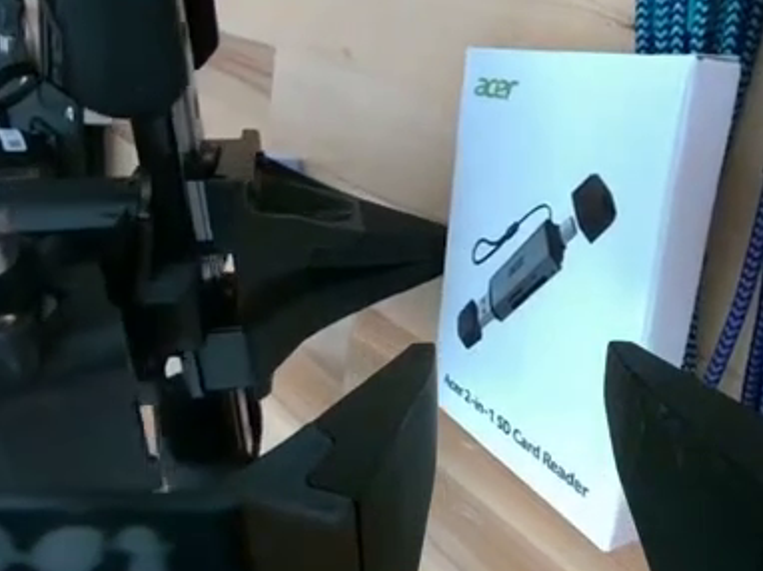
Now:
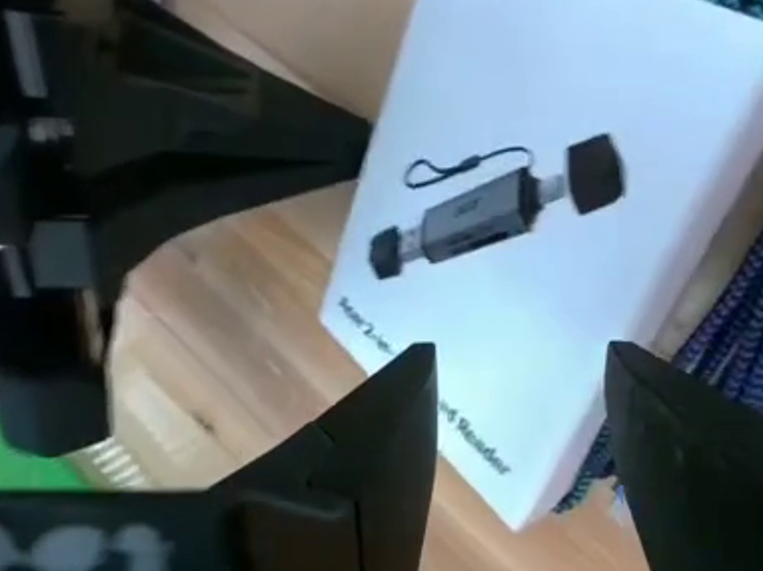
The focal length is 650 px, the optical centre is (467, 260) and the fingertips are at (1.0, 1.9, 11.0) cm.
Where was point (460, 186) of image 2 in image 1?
[508, 251]
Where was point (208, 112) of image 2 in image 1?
[325, 234]
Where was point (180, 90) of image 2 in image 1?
[302, 219]
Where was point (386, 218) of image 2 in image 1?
[465, 296]
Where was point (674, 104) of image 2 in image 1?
[633, 135]
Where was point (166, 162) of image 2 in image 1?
[299, 280]
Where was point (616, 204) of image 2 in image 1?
[613, 225]
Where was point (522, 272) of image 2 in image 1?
[563, 306]
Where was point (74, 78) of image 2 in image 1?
[232, 219]
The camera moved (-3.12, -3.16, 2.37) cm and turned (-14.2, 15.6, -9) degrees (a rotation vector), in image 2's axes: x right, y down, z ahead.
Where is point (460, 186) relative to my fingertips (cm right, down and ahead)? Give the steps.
In image 1: (508, 251)
Lens distortion: small
Corrected for the turn = (508, 251) rotated by (14.2, -15.6, 9) degrees = (341, 76)
Shift in x = 341 - 460 = -119 px
Pixels from centre = 341 - 467 = -126 px
Depth = (focal length * move right - pixels from centre * move ahead) / shift = (650 * (-3.12) - (-126) * 2.37) / (-119) = (-2028 - (-298.62)) / (-119) = -1729.38 / (-119) = 14.5 cm
Right of the camera = (x - centre x) * depth / focal length = (460 - 467) * 14.5 / 650 = -0.2 cm
Down from the camera = (y - centre y) * depth / focal length = (186 - 260) * 14.5 / 650 = -1.7 cm
Offset = (right, down, depth) - fingertips = (-0.2, -1.7, 14.5) - (1.0, 1.9, 11.0) = (-1.2, -3.6, 3.5) cm
Would the fingertips close on that exact spot? no
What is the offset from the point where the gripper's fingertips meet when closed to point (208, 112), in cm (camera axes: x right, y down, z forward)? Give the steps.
In image 1: (325, 234)
Lens distortion: small
Corrected for the turn = (325, 234) rotated by (14.2, -15.6, 9) degrees = (131, 14)
Shift in y = 14 - 112 = -98 px
Pixels from centre = 14 - 260 = -246 px
Depth = (focal length * move down - pixels from centre * move ahead) / shift = (650 * (-3.16) - (-246) * 2.37) / (-98) = (-2054 - (-583.02)) / (-98) = -1470.98 / (-98) = 15.0 cm
Right of the camera = (x - centre x) * depth / focal length = (208 - 467) * 15.0 / 650 = -6.0 cm
Down from the camera = (y - centre y) * depth / focal length = (112 - 260) * 15.0 / 650 = -3.4 cm
Offset = (right, down, depth) - fingertips = (-6.0, -3.4, 15.0) - (1.0, 1.9, 11.0) = (-7.0, -5.3, 4.0) cm
Would the fingertips close on that exact spot? no
